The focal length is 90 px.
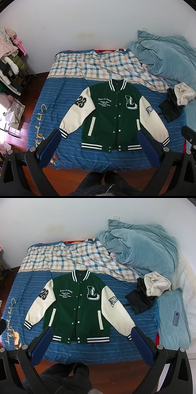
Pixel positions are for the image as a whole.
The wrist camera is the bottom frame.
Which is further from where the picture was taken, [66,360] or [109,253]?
[109,253]

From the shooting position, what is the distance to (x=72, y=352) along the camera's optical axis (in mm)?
547

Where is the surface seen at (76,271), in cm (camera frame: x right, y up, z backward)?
(-21.0, 24.3, -86.9)

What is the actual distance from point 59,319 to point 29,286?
1.605 ft

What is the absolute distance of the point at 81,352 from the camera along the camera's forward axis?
55.6 cm

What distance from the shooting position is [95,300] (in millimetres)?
761

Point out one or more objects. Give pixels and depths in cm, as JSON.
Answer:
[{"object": "sleeve", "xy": [117, 312], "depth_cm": 73.0}]

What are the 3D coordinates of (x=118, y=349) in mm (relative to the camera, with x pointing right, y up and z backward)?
(157, -395, -591)

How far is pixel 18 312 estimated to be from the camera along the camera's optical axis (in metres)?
0.61

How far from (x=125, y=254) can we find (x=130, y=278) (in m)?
0.24

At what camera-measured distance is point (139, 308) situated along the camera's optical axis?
29.48 inches

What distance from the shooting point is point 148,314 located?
0.74m

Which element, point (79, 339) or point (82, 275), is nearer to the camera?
point (79, 339)

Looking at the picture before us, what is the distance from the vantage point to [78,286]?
80.4 centimetres

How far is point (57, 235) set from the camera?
98.6cm

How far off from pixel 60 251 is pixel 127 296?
928 mm

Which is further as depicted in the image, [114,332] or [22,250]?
[22,250]

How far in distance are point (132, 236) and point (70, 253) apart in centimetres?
69.8
